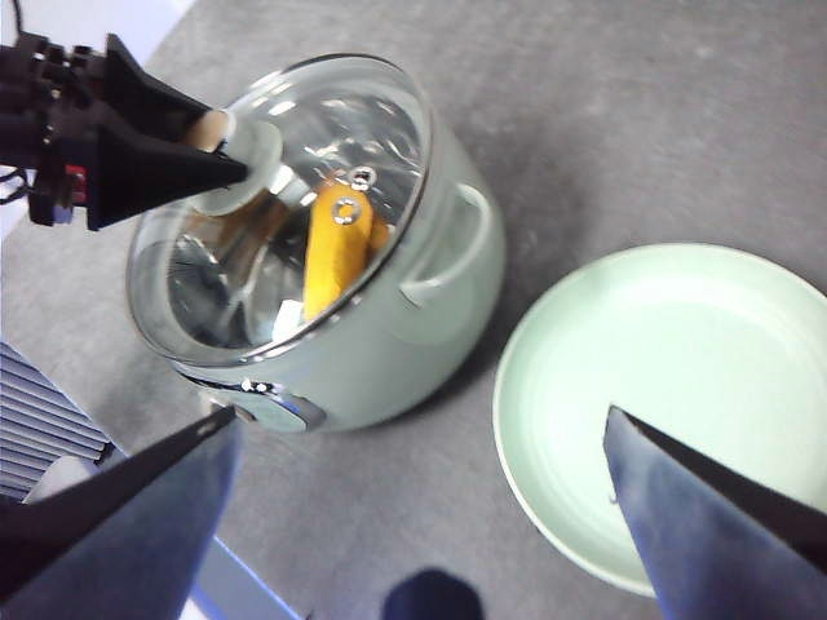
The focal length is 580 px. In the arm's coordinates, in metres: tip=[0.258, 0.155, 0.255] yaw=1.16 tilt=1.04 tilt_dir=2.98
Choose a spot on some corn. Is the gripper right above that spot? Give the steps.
Corn: pixel (339, 246)
Spot straight below the gripper: (589, 597)
Offset right in the picture ≈ -0.126 m
Offset up in the picture ≈ 0.216 m
Picture right, in the arm's axes = (cos(yaw), sin(yaw)) = (cos(1.16), sin(1.16)) = (0.399, 0.917)
Picture up, in the arm's axes = (-sin(yaw), cos(yaw)) = (-0.917, 0.399)
Move = offset right × picture right + offset up × picture up = -0.126 × (0.399, 0.917) + 0.216 × (-0.917, 0.399) = (-0.248, -0.029) m
Target = tip + move = (0.258, 0.155) + (-0.248, -0.029) = (0.010, 0.126) m
Distance to move = √((-0.248)² + (-0.029)²) = 0.250 m
Lined up (within 0.02 m)? 0.250 ≥ 0.02, so no
